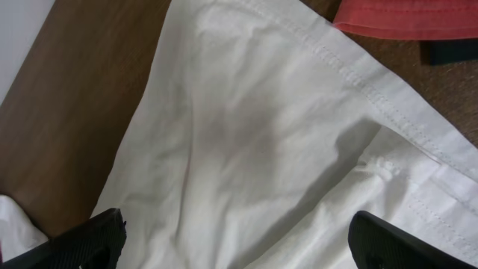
Which way is the red garment at 420,19 from the fingertips, left or right, and how far? I need it in centimeters. Roughly is fine. Answer: right 10 cm
Robot, how far forward along the approach axis is the red garment at 420,19 from your fingertips? I need it in centimeters. Roughly is fine. Answer: 7 cm
